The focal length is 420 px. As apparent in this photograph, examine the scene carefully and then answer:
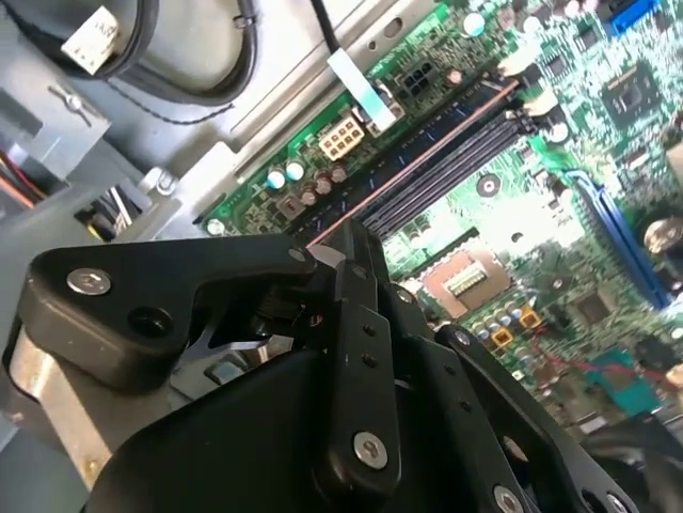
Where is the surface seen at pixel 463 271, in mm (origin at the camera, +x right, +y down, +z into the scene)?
(68, 9, 232)

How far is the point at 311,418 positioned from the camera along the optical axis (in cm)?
7.2

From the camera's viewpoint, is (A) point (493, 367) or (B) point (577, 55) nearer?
(A) point (493, 367)

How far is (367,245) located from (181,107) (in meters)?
0.123

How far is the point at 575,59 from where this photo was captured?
0.184 meters

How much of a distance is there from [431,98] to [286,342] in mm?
133

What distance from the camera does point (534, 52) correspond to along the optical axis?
182 mm

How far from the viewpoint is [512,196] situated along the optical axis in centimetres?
21.3

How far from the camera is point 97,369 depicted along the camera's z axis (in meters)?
0.064

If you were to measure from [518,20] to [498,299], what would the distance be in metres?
0.141

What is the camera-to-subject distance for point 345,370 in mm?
76

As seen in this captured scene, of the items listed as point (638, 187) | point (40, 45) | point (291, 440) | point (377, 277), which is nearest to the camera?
point (291, 440)

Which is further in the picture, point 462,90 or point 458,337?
point 462,90

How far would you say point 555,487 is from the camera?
0.079 m

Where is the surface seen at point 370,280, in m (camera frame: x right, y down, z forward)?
(0.009, 0.007, 0.122)

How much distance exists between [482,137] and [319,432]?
0.544 ft

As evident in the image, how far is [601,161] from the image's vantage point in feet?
0.676

